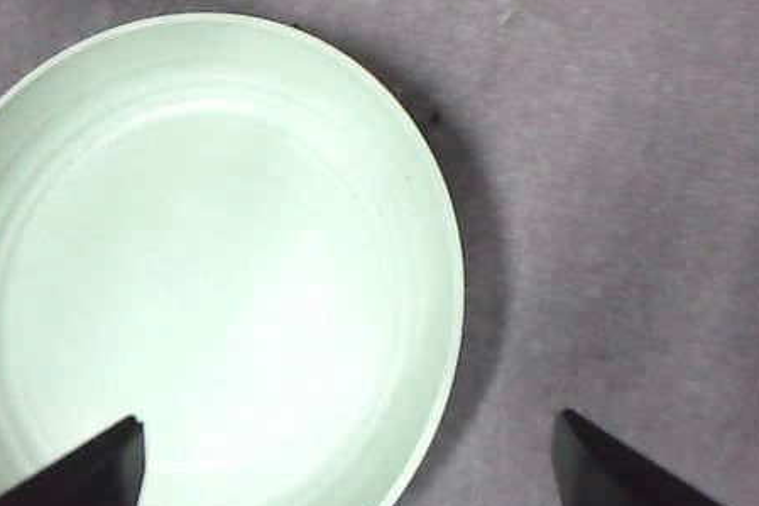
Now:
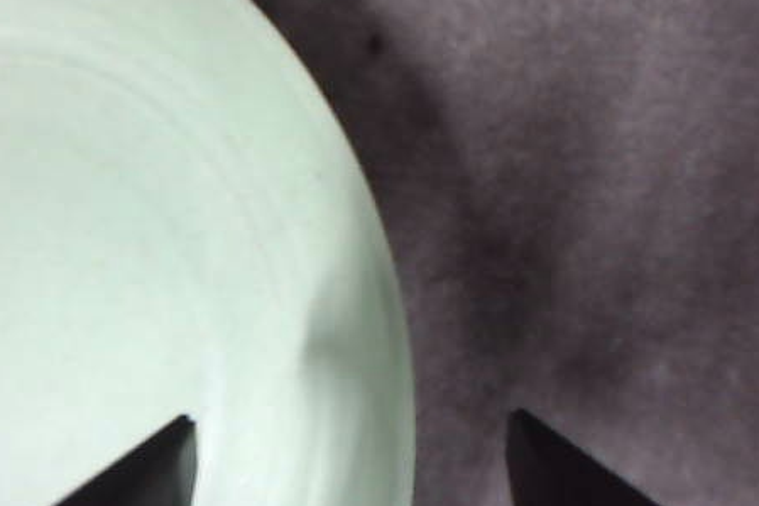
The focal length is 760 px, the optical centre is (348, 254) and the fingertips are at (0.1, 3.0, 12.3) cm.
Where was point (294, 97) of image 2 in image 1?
[401, 131]
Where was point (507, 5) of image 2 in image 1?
[508, 100]
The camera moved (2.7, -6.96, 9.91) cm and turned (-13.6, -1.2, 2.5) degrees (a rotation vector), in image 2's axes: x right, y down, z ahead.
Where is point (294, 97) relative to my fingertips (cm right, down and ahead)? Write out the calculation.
Same point in image 1: (401, 131)
Lens distortion: small
Without the rotation = (401, 131) rotated by (13.6, 1.2, -2.5) degrees = (411, -69)
Shift in y = -69 - 97 = -166 px
Pixels from centre = -69 - 254 = -323 px
Depth = (focal length * move down - pixels from centre * move ahead) / shift = (760 * (-6.96) - (-323) * 9.91) / (-166) = (-5289.6 - (-3200.93)) / (-166) = -2088.67 / (-166) = 12.6 cm
Right of the camera = (x - centre x) * depth / focal length = (294 - 348) * 12.6 / 760 = -0.9 cm
Down from the camera = (y - centre y) * depth / focal length = (97 - 254) * 12.6 / 760 = -2.6 cm
Offset = (right, down, depth) - fingertips = (-0.9, -2.6, 12.6) - (0.1, 3.0, 12.3) = (-1.0, -5.6, 0.3) cm
Between the fingers? no
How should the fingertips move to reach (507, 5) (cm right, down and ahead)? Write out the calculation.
Same point in image 1: (508, 100)
Lens distortion: small
Without the rotation = (508, 100) rotated by (13.6, 1.2, -2.5) degrees = (527, -111)
Shift in y = -111 - 5 = -116 px
Pixels from centre = -111 - 254 = -365 px
Depth = (focal length * move down - pixels from centre * move ahead) / shift = (760 * (-6.96) - (-365) * 9.91) / (-116) = (-5289.6 - (-3617.15)) / (-116) = -1672.45 / (-116) = 14.4 cm
Right of the camera = (x - centre x) * depth / focal length = (507 - 348) * 14.4 / 760 = 3.0 cm
Down from the camera = (y - centre y) * depth / focal length = (5 - 254) * 14.4 / 760 = -4.7 cm
Offset = (right, down, depth) - fingertips = (3.0, -4.7, 14.4) - (0.1, 3.0, 12.3) = (2.9, -7.7, 2.1) cm
Between the fingers? no
